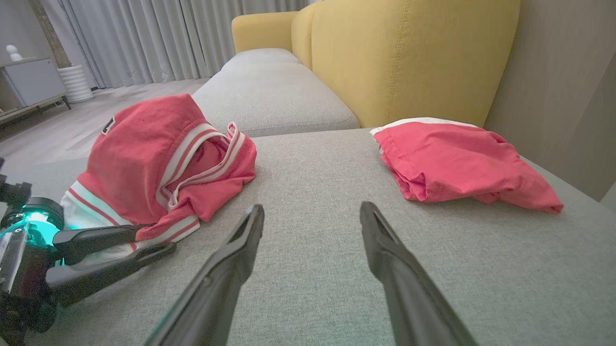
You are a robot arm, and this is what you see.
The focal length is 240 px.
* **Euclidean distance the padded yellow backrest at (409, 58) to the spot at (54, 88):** 3260mm.
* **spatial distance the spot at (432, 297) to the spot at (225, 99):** 780mm.
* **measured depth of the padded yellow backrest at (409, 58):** 510mm.
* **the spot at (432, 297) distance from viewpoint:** 62mm.
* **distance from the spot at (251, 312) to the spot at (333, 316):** 59mm.
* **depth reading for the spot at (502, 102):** 583mm.
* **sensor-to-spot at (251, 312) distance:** 171mm.
